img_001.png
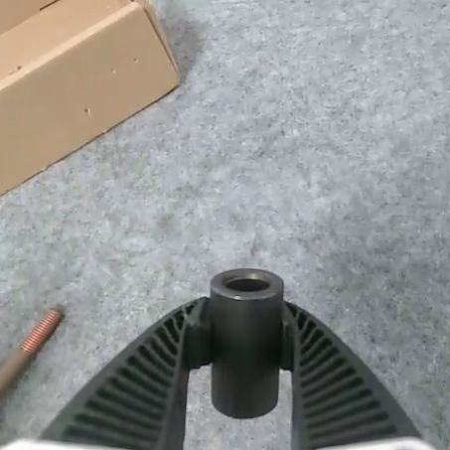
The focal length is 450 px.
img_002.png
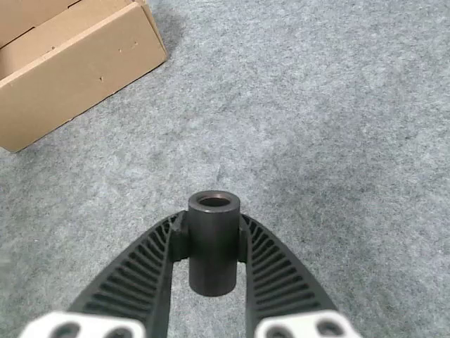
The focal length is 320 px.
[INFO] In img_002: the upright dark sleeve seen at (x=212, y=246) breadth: 2 cm
